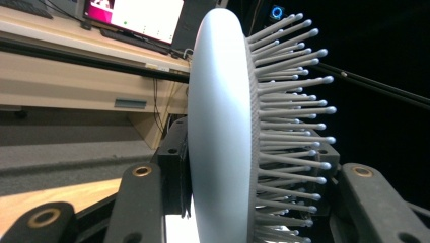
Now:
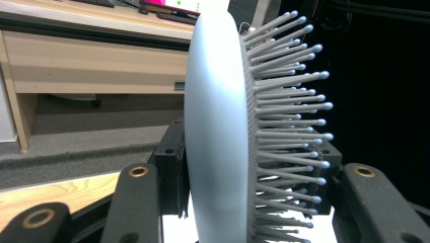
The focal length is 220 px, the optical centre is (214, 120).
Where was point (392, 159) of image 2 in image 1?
hidden
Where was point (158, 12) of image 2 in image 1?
[103, 29]
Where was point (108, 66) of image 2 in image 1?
[39, 78]
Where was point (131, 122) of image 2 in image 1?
[63, 137]
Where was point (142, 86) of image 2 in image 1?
[79, 101]
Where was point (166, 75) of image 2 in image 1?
[106, 92]
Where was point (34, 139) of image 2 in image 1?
out of view
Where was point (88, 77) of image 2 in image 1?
[14, 88]
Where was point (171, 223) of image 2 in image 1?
hidden
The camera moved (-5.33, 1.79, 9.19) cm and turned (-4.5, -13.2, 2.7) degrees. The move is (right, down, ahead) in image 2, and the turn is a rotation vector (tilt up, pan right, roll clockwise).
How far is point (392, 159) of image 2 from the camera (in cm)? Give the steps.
Match in image 1: hidden, so can't triangulate
Depth ≈ 101.5 cm
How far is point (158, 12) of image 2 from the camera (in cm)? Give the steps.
Match in image 1: (103, 29)
Lens distortion: small
Without the rotation = (103, 29) rotated by (4.5, 13.2, -2.7) degrees = (154, 21)
Disparity in y = 21 − 12 = 9 px, too small to triangulate
Depth ≈ 138.2 cm
